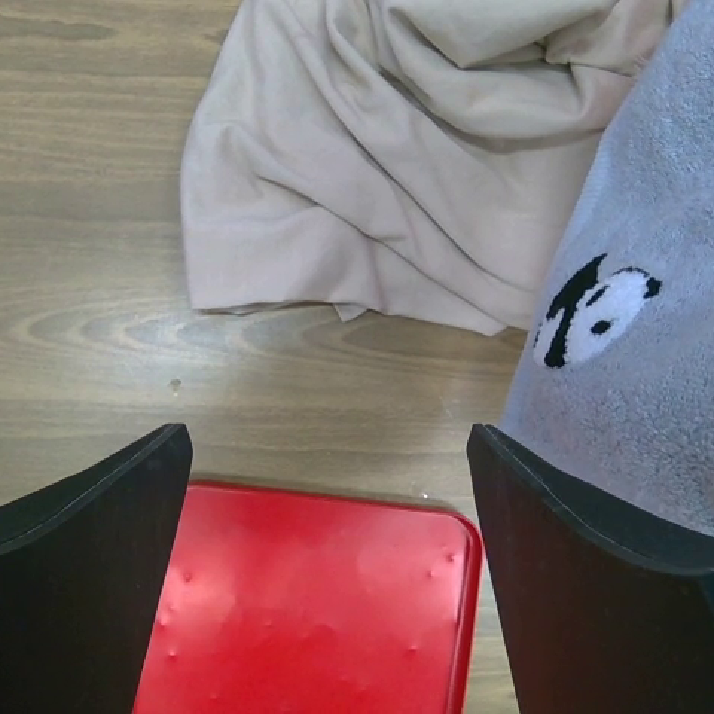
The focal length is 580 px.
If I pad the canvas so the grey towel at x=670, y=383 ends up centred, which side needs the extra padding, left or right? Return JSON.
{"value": "right"}
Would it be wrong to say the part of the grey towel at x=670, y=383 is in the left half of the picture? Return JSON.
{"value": "yes"}
